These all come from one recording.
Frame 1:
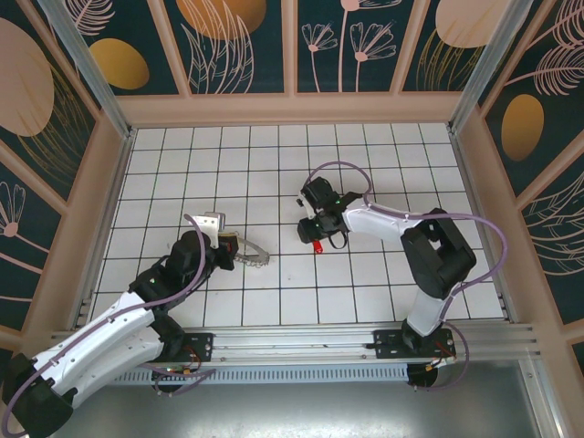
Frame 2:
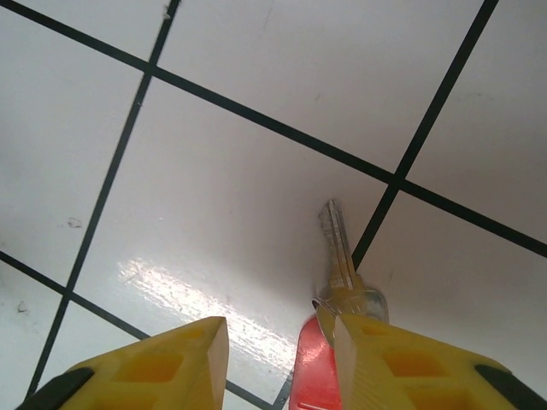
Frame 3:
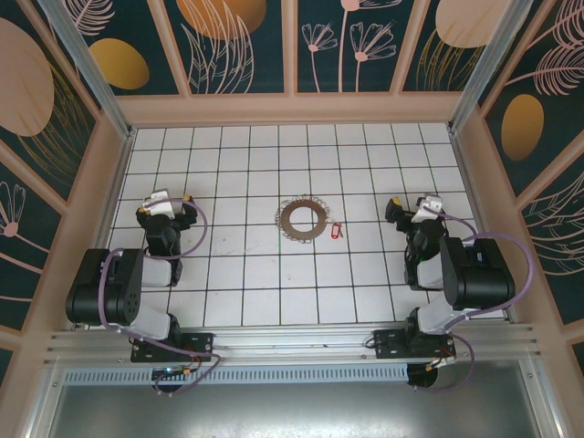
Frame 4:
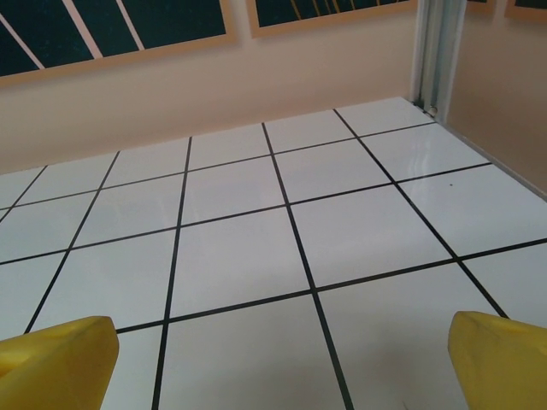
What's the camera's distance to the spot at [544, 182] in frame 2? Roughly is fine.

4 inches

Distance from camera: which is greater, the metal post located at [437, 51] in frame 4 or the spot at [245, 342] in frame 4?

the metal post located at [437, 51] in frame 4

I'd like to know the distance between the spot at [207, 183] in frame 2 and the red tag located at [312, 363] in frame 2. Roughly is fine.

3 inches

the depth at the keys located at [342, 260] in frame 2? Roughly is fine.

5 inches

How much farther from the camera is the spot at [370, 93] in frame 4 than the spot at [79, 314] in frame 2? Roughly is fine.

14 inches

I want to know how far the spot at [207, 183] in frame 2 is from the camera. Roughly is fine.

5 inches

